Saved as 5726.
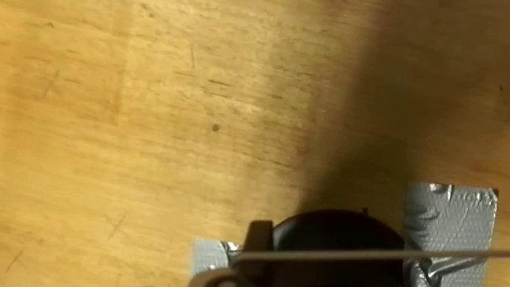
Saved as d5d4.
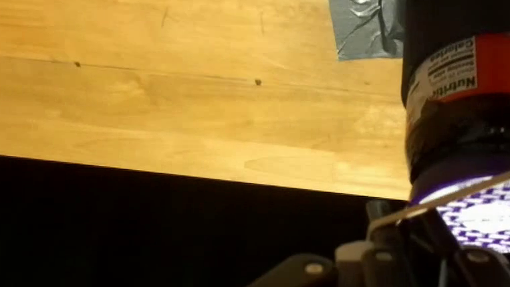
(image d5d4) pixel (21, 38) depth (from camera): 38.5 cm
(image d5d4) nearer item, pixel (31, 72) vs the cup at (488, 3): The cup at (488, 3)
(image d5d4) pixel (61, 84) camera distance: 42.3 cm
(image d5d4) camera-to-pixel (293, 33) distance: 32.0 cm
